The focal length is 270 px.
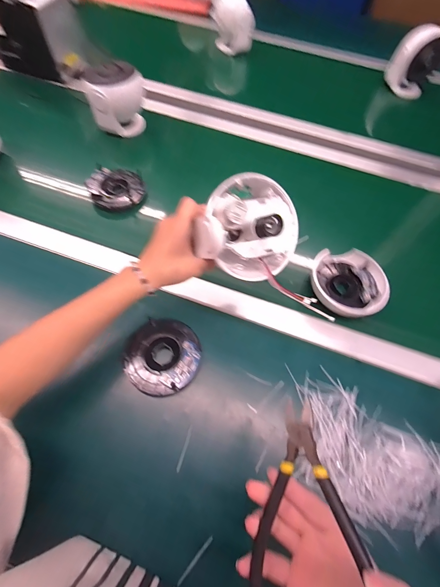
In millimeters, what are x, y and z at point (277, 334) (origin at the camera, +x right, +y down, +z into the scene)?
(90, 65, 431)

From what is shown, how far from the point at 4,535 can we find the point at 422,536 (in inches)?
16.86

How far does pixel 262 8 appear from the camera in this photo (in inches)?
74.83

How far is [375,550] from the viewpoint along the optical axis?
1.007 ft

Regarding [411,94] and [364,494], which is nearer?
[364,494]

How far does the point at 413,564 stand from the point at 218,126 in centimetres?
86.3

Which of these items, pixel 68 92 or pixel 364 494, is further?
pixel 68 92

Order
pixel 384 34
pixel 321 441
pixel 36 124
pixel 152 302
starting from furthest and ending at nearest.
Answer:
pixel 384 34 > pixel 36 124 > pixel 152 302 > pixel 321 441

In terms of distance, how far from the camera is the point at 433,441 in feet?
1.184

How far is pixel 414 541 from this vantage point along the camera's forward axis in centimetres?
31.2

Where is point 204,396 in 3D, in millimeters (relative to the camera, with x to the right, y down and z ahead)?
(-21, 139, 369)

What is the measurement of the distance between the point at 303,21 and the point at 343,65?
1.563 meters

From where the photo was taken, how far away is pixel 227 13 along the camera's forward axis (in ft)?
2.624

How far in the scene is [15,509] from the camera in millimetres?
242

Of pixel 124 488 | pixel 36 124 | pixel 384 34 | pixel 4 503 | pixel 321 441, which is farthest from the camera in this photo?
pixel 384 34

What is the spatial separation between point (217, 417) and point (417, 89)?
104.2 centimetres

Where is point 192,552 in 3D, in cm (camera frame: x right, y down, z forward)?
(-2.9, 27.6, 29.1)

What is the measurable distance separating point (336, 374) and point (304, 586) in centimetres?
23.4

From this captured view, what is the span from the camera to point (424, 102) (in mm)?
806

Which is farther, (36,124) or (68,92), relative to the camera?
(36,124)

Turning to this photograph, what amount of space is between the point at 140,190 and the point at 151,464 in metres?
0.452

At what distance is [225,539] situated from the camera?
299mm

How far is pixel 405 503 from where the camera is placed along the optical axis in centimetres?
32.7
